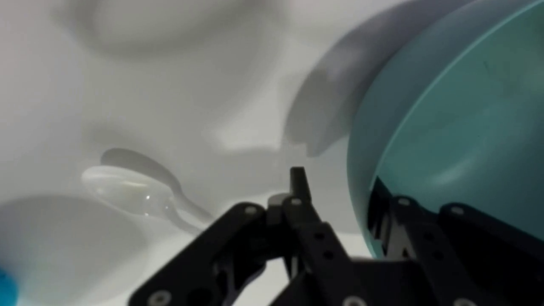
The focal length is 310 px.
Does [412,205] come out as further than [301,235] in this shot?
Yes

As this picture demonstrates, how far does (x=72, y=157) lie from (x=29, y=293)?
0.111 metres

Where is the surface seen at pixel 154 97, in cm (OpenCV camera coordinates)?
(-5.9, -2.8, 15.4)

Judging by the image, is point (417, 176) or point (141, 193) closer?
point (141, 193)

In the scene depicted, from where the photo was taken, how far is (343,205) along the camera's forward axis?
224 mm

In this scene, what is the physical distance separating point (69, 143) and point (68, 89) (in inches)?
1.15

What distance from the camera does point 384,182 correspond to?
21.4cm

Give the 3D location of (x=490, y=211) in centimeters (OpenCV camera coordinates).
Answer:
(15.4, 4.1, 22.1)

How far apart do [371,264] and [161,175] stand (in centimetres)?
12.6

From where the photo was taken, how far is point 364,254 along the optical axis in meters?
0.258

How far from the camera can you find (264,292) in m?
0.256

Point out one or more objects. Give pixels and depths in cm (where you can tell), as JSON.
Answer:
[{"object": "clear plastic spoon", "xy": [131, 191]}, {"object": "bowl", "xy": [459, 123], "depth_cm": 21.5}]

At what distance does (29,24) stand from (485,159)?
0.904 feet

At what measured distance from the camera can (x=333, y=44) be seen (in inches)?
6.32

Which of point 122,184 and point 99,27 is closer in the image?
point 99,27

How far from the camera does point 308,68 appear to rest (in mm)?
164

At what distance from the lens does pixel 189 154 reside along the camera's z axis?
175 mm

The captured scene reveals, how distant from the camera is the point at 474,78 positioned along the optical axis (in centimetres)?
19.9
